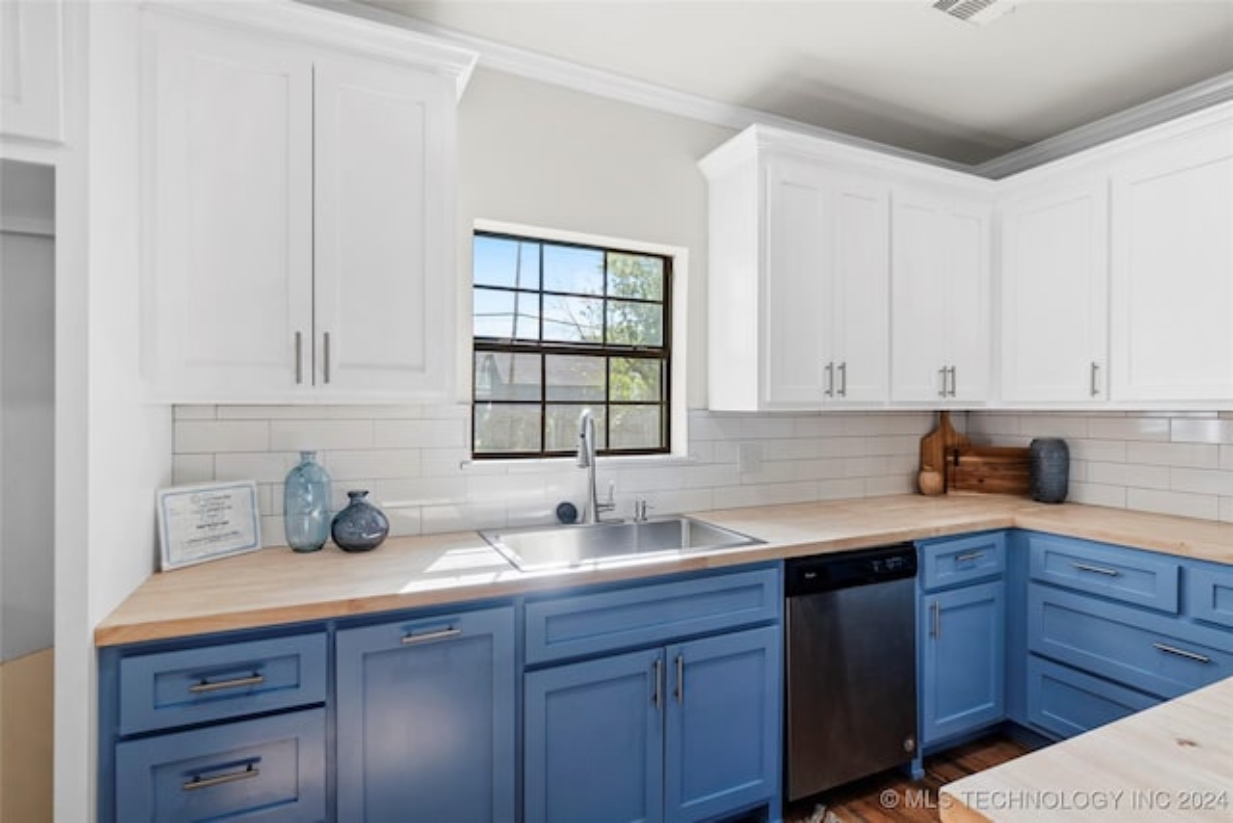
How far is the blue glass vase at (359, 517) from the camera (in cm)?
193.9
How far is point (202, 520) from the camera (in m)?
1.832
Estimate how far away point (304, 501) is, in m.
1.953
